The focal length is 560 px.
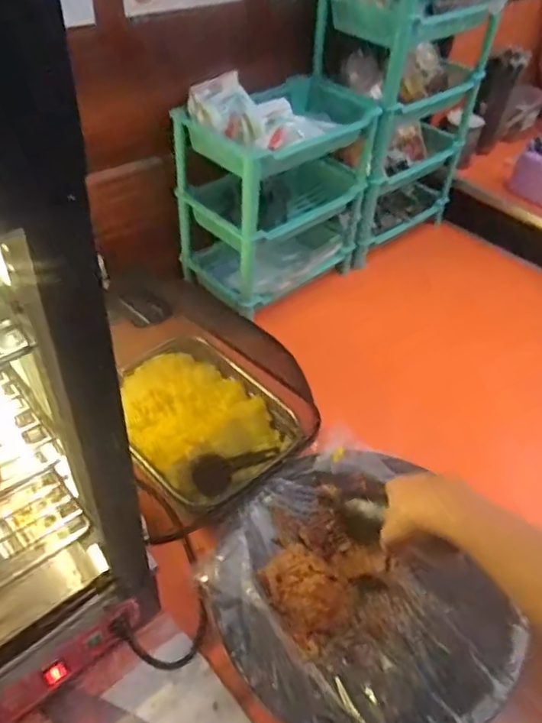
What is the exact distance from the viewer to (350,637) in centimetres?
61.9

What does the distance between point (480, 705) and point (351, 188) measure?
0.847 meters

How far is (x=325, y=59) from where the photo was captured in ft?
3.397

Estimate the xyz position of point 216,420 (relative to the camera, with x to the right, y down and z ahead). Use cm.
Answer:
(-8.2, 8.9, 83.7)

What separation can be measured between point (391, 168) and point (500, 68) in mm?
361

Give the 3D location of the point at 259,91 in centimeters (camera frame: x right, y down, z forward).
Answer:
(-2.2, -49.2, 101.8)

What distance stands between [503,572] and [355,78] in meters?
0.893

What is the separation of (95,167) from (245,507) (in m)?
0.678

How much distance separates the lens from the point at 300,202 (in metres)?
1.096

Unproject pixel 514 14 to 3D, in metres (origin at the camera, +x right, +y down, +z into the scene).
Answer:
(0.582, -0.829, 1.336)

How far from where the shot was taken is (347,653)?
0.604 metres

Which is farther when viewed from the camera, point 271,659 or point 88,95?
point 88,95

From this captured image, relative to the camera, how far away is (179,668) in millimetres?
611

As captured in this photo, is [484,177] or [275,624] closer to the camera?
[275,624]

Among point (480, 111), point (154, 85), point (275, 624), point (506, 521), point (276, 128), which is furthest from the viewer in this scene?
point (480, 111)

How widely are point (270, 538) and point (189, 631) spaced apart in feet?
0.462

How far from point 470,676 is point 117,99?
973mm

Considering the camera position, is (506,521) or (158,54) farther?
(158,54)

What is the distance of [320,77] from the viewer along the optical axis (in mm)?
1032

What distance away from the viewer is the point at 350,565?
2.161 feet

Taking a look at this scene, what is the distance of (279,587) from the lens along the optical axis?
2.083ft

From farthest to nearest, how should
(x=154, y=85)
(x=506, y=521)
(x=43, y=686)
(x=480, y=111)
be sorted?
(x=480, y=111) → (x=154, y=85) → (x=43, y=686) → (x=506, y=521)

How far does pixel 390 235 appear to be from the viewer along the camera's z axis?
119.4 cm
